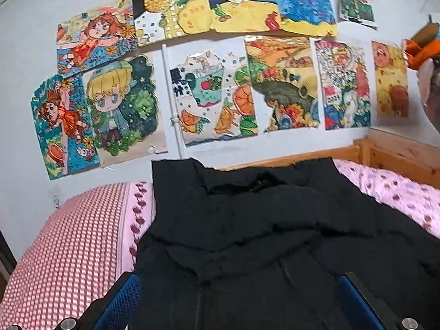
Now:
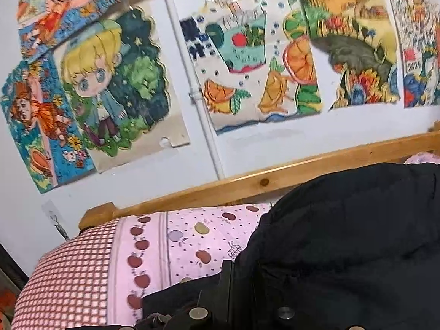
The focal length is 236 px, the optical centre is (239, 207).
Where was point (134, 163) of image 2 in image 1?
[128, 162]
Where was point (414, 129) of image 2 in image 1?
[333, 145]
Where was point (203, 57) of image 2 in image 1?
[181, 95]
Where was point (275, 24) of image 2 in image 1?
[229, 75]
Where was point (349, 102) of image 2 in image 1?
[279, 127]
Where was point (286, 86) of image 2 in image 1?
[233, 116]
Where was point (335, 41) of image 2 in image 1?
[268, 85]
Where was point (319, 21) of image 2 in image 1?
[258, 72]
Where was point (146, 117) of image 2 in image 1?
[141, 131]
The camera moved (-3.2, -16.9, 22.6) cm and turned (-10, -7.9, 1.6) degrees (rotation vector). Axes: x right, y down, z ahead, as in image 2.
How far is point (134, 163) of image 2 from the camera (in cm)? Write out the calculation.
Match in image 1: (128, 162)
Lens distortion: too large to triangulate
Depth ≈ 51.2 cm
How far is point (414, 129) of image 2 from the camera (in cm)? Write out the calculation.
Match in image 1: (333, 145)
Lens distortion: too large to triangulate
Depth ≈ 53.1 cm
